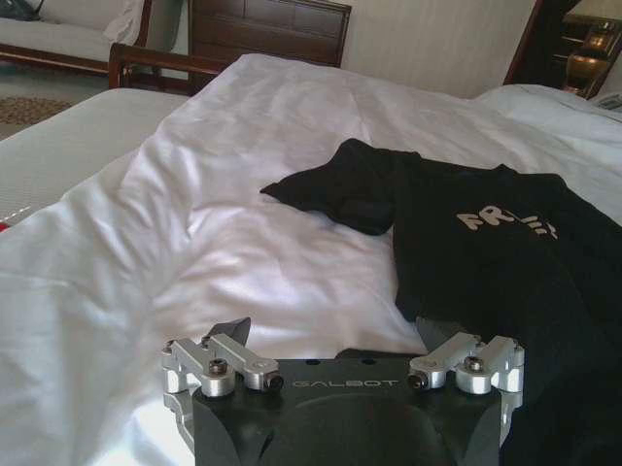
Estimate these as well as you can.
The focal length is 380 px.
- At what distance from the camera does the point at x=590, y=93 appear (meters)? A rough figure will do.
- 2.2 meters
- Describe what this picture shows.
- A black T-shirt with pale lettering lies on a bed with white bedding, with a robot gripper in the foreground and wooden furniture in the background.
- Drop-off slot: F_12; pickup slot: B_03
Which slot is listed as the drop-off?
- The drop-off slot is F_12.
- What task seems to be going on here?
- Probably handling or folding clothing
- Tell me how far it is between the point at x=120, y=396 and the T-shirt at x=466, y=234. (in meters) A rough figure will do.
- 0.4 meters
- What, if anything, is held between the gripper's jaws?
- Nothing appears to be held between the gripper's jaws.
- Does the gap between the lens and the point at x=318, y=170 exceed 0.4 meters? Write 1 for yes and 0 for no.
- 1
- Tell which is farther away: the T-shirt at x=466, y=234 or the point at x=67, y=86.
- the point at x=67, y=86
